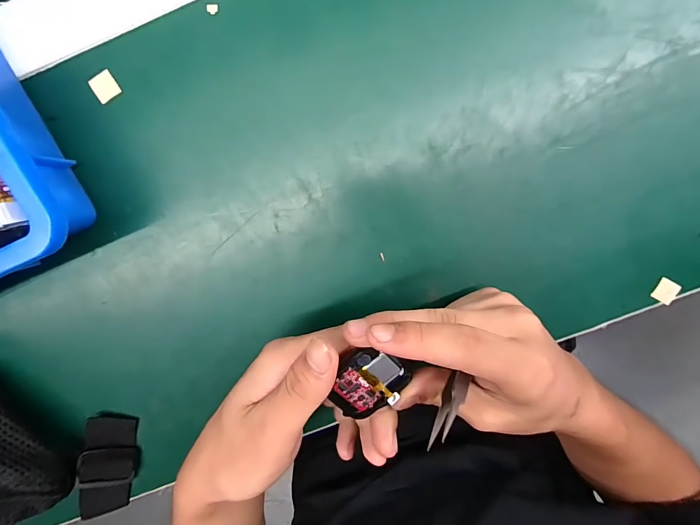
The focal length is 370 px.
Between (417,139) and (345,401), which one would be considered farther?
(417,139)

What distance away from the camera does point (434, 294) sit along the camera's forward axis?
0.262 metres

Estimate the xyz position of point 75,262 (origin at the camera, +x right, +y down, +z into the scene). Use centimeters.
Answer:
(-18.9, 0.0, 25.4)

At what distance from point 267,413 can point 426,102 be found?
209mm

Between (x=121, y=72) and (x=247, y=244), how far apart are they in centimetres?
13.4

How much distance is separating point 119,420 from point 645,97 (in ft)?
1.420

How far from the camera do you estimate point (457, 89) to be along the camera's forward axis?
23.9 cm

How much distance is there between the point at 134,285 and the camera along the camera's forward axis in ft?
0.863

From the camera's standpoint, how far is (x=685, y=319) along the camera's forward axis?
41.17 inches

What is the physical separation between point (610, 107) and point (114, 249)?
1.127ft

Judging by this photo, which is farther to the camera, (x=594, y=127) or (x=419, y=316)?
(x=594, y=127)

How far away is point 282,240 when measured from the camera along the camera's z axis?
256 millimetres

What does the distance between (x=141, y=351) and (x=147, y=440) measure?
72mm

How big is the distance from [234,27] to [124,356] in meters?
0.240

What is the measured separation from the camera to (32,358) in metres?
0.268

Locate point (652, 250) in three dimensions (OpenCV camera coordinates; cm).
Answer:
(21.1, -0.8, 25.8)

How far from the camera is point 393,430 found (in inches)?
8.08

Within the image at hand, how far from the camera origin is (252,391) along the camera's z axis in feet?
0.637

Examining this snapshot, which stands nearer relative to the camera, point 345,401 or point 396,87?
point 345,401

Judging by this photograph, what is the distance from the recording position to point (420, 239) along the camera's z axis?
0.257 m

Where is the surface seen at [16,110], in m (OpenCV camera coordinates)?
(-0.194, -0.089, 0.215)
